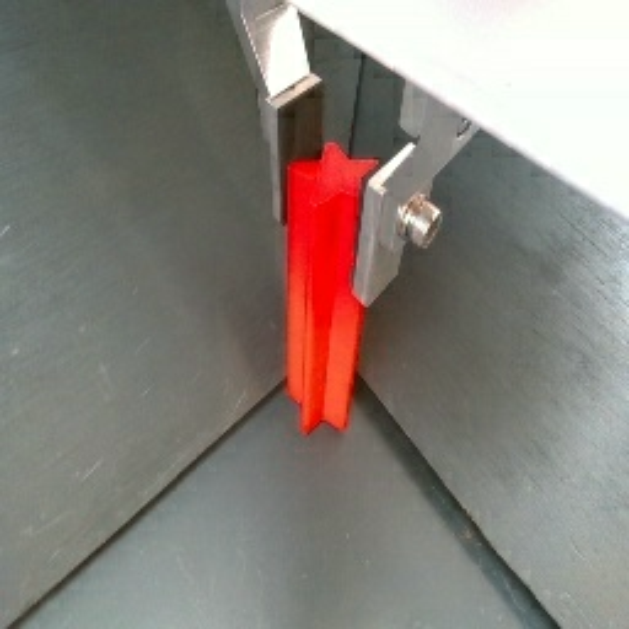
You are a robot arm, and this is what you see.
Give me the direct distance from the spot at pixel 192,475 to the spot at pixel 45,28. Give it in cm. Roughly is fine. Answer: About 15 centimeters.
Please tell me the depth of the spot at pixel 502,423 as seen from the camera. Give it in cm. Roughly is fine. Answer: It's about 17 centimeters away.
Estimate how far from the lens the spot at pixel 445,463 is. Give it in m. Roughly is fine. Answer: I'd say 0.18 meters.
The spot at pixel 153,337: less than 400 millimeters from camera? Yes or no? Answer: Yes
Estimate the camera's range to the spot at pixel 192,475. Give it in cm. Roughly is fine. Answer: 18 centimeters, roughly.
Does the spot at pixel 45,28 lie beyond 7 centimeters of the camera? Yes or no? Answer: Yes
